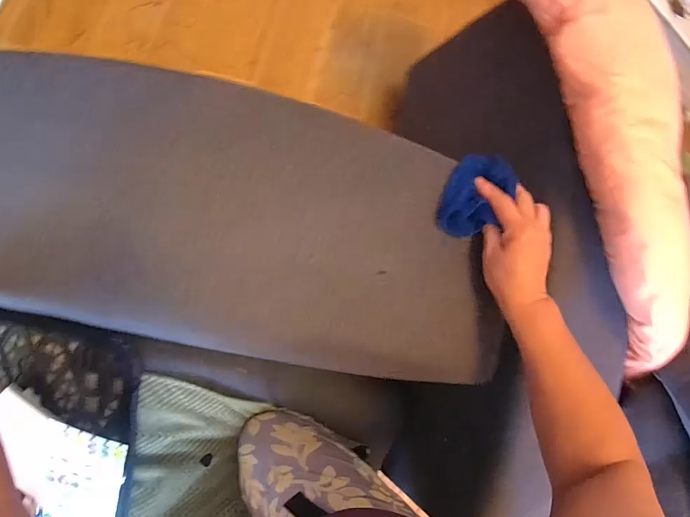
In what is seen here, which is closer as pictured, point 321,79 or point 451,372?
point 451,372

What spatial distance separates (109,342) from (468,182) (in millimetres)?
477

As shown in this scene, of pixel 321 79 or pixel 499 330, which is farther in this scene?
pixel 321 79

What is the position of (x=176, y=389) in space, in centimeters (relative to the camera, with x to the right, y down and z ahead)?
(-23.4, 17.8, 54.2)

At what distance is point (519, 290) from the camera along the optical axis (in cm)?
39.7

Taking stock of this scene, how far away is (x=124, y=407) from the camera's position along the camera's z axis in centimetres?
49.4

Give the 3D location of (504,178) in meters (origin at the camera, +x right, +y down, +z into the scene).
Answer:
(0.169, -0.089, 0.430)

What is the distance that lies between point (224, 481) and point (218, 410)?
12.0 centimetres

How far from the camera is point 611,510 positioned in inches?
9.09

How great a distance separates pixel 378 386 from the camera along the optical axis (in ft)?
2.067

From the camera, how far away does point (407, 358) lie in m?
0.421

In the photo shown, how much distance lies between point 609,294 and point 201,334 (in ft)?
1.806

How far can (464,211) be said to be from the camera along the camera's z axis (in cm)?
43.2

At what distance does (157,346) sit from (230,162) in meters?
0.294

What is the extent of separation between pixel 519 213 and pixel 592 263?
222 mm

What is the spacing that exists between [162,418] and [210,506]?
0.172 metres

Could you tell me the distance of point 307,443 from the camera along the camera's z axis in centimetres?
55.6

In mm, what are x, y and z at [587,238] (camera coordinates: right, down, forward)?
(344, -39, 540)

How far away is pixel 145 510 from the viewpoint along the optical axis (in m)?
0.498

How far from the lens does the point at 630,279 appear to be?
46.1 centimetres
